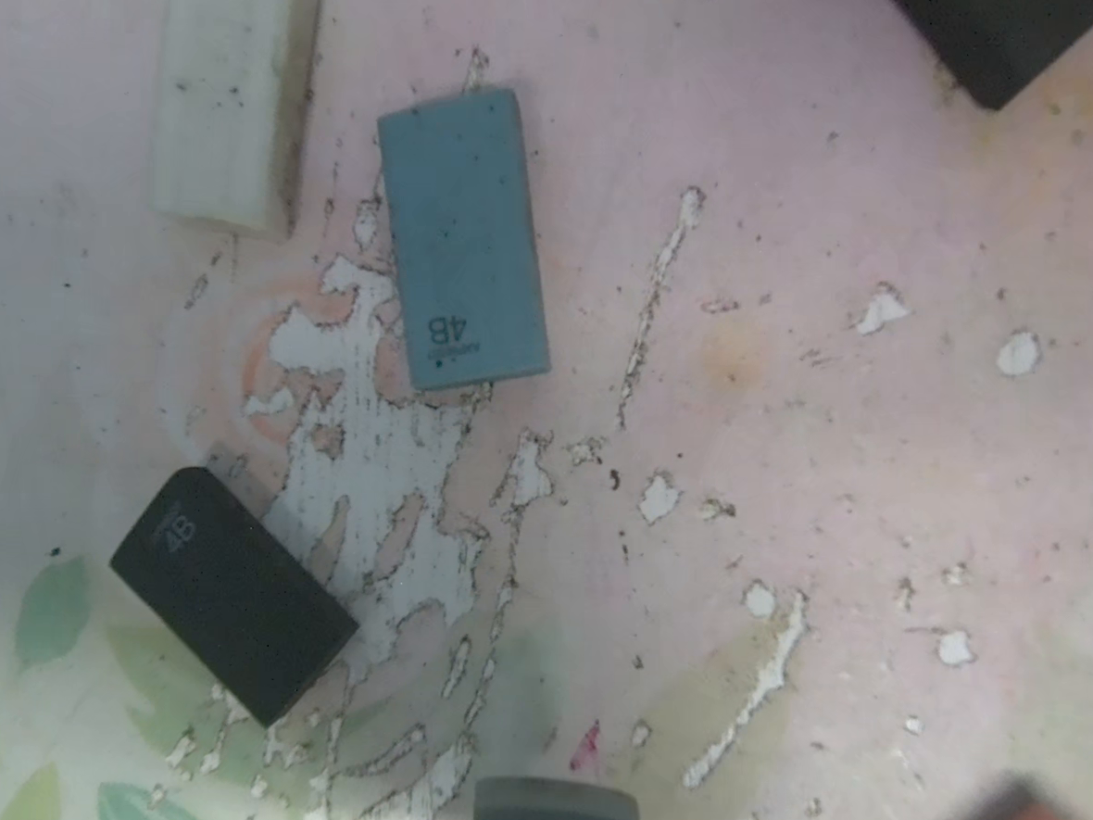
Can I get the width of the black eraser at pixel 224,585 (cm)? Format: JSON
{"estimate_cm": 2.5}
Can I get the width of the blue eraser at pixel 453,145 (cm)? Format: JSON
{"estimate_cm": 2.4}
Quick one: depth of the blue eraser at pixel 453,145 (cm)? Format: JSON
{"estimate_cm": 10.4}
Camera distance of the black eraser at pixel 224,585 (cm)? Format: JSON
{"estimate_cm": 11.7}
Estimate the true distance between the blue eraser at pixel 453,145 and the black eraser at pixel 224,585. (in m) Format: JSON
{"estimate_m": 0.085}
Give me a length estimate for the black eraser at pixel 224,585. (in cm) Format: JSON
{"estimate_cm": 4.4}
